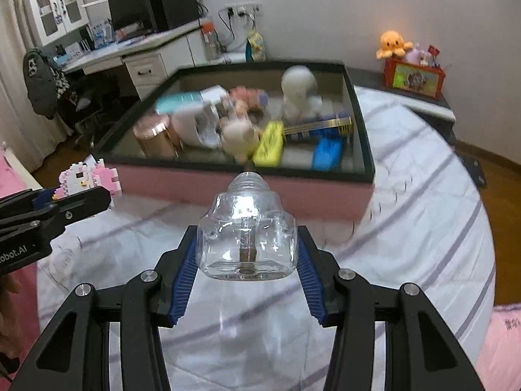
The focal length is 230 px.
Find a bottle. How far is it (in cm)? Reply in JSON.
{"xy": [246, 239], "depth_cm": 10.3}
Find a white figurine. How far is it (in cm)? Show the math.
Pixel: (238, 134)
Edge pixels: (226, 153), (252, 123)
Span in the image = √((252 − 226)² + (153 − 123)²) = 40 px
True span ≈ 4.0 cm
Depth = focal length × true span ÷ span in the image = 230 × 4.0 ÷ 40 = 23.0 cm
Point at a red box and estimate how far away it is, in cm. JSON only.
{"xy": [422, 80], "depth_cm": 83.5}
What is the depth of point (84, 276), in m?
0.171
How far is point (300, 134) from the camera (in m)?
0.248
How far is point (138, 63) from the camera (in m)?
1.080
